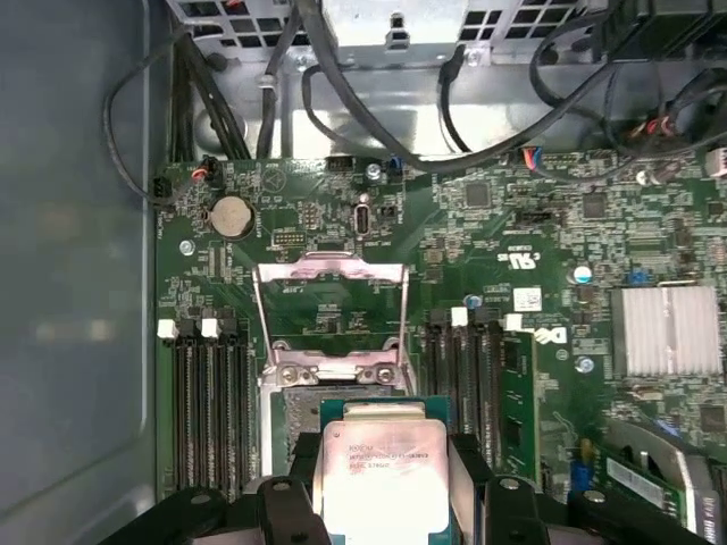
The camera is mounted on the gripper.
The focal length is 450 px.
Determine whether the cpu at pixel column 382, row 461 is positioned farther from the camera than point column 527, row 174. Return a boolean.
false
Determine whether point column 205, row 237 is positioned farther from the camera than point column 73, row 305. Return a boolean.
true
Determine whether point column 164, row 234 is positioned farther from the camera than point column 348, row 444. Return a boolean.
true
